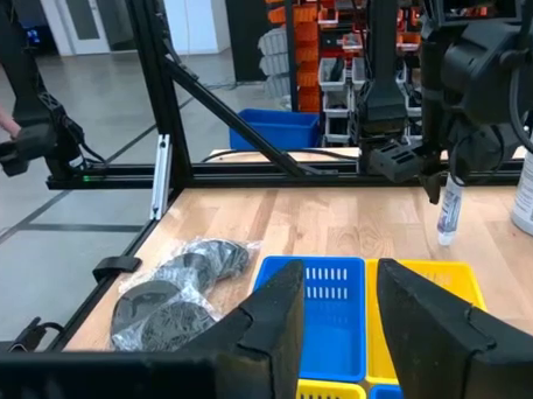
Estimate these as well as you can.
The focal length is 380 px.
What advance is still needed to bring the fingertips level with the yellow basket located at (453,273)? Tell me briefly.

Roughly 25.7 cm.

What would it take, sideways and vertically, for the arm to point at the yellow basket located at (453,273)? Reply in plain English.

14.9 cm to the right and 15.0 cm down in the gripper frame.

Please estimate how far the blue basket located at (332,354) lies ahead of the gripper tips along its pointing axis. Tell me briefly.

20.9 cm or so.

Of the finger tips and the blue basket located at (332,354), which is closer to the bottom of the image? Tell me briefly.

The blue basket located at (332,354) is closer to the bottom edge than the finger tips.

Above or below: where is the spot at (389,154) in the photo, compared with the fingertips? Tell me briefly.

In the photo, the spot at (389,154) is above the fingertips.

